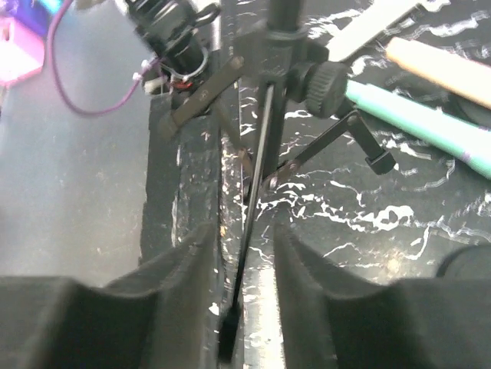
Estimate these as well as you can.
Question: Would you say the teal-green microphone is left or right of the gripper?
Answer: Right.

